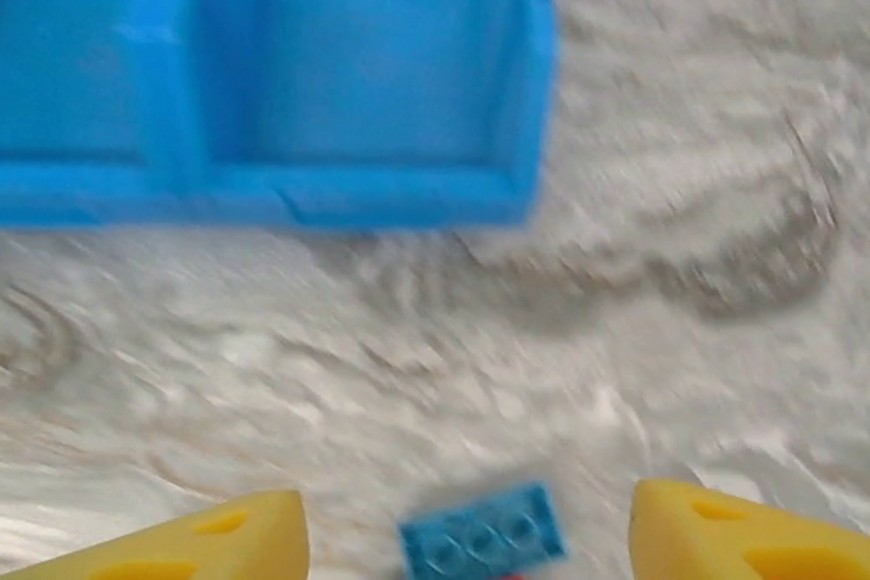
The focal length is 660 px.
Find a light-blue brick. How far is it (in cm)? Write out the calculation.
Pixel: (482, 538)
Opposite edges: (403, 564), (554, 518)
Span in pixels = √((554 − 403)² + (564 − 518)²) = 158 px
Physical span ≈ 6.3 cm
Depth = focal length × physical span / span in pixels = 660 × 6.3 / 158 = 26.3 cm
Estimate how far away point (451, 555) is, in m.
0.262
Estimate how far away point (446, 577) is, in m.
0.258
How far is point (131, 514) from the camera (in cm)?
27.7
